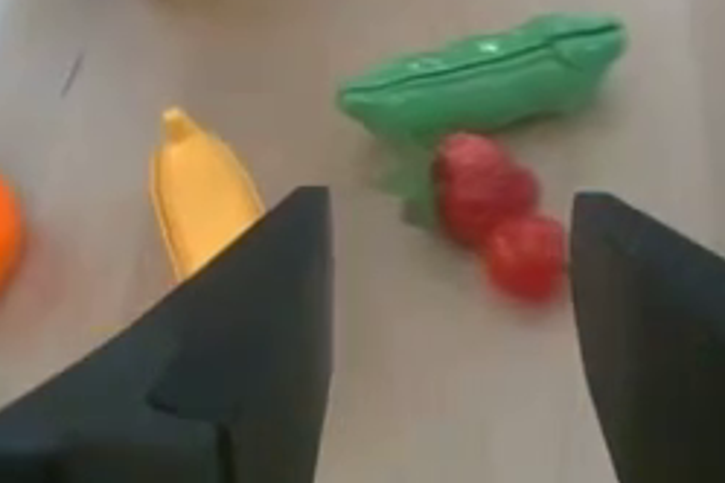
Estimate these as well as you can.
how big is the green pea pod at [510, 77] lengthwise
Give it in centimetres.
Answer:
Around 9.2 cm
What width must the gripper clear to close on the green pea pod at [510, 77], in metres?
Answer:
Around 0.032 m
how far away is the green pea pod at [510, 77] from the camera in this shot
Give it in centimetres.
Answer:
Around 30.5 cm
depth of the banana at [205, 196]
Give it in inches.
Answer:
Around 11.5 in
